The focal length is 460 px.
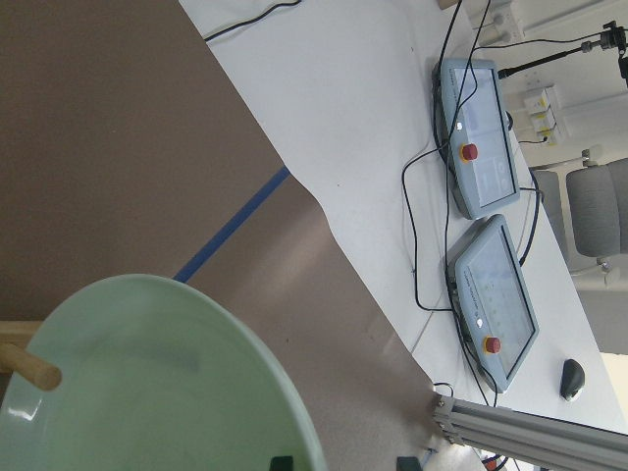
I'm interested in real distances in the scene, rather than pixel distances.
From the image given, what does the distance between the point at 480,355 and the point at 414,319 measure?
7.02 inches

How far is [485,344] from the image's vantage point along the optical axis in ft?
2.77

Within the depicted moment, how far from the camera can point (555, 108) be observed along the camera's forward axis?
2.20m

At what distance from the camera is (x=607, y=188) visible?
79.87 inches

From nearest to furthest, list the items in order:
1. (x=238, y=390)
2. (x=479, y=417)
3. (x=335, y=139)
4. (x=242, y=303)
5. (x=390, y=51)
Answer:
(x=238, y=390) < (x=242, y=303) < (x=479, y=417) < (x=335, y=139) < (x=390, y=51)

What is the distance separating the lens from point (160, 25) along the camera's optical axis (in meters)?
0.37

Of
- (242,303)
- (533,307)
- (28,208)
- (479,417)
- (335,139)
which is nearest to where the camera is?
(28,208)

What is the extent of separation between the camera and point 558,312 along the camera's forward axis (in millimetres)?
1189

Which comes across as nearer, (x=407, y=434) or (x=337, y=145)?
(x=407, y=434)

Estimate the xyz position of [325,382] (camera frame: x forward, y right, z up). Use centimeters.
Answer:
(47.3, 1.1, -14.9)

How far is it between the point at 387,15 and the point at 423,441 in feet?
2.15

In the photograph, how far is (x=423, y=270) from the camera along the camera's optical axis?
784 millimetres

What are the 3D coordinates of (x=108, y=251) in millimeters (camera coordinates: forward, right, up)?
(335, -151, -10)

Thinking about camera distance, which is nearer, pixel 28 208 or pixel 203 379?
pixel 203 379

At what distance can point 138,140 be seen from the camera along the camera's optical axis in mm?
355

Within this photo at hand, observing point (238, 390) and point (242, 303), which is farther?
point (242, 303)

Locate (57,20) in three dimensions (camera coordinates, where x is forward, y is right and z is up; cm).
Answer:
(32.0, -18.1, 15.4)

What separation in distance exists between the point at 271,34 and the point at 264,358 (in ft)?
1.71

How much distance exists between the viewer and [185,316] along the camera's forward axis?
0.20 m

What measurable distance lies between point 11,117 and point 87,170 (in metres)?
0.06

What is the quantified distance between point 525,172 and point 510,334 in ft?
1.32

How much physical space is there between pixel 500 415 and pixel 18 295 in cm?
50.7

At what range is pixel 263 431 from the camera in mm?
170
